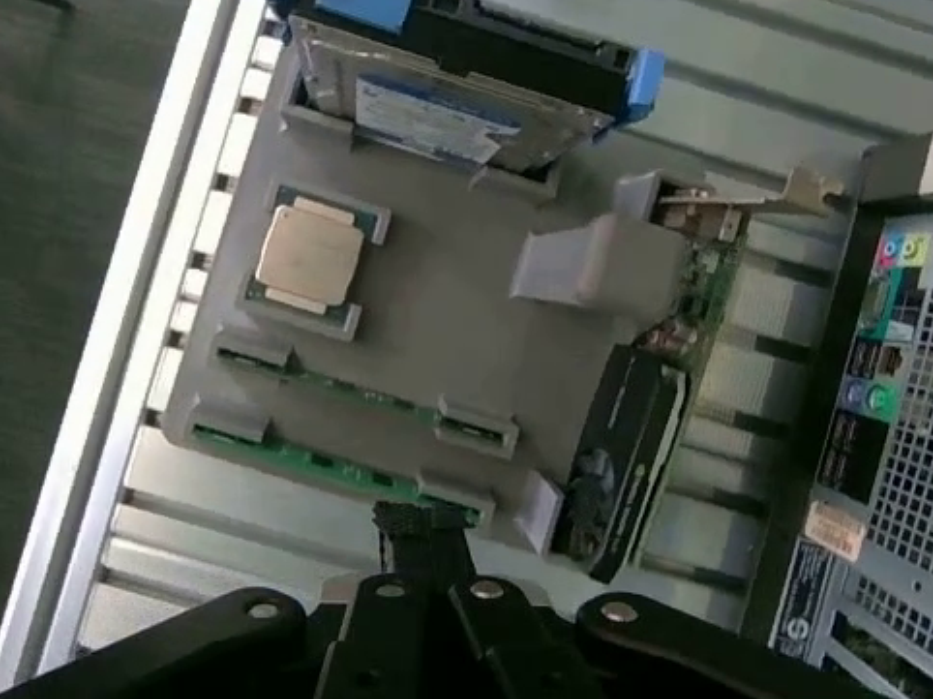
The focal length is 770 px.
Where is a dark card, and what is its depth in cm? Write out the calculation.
Pixel: (626, 442)
Endpoints: (584, 572), (656, 356)
Size in pixels = √((656 - 584)² + (572 - 356)²) = 228 px
Actual size ≈ 9.2 cm
Distance from the camera = focal length · actual size / size in pixels = 770 · 9.2 / 228 = 31.1 cm
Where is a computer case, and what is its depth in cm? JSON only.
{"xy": [928, 430], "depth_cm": 30.4}
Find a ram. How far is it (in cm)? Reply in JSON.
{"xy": [316, 457], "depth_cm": 35.4}
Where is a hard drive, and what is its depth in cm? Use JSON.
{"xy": [446, 95], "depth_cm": 24.9}
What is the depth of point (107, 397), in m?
0.374
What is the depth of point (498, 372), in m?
0.367
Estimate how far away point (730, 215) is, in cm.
29.6
